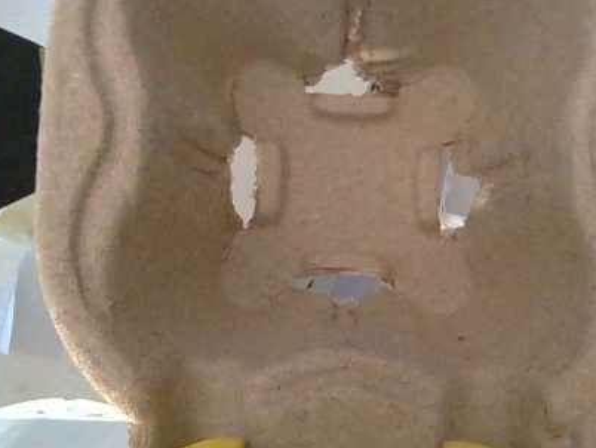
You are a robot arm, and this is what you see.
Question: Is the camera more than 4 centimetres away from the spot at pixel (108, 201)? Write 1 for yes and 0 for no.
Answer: 1

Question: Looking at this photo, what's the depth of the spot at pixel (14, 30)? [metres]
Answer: 0.59 metres

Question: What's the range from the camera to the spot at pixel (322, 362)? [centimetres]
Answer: 9 centimetres

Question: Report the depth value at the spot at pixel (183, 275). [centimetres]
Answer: 10 centimetres

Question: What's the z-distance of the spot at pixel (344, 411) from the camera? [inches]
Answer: 3 inches

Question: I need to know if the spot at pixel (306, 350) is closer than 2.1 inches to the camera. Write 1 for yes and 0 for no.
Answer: 0

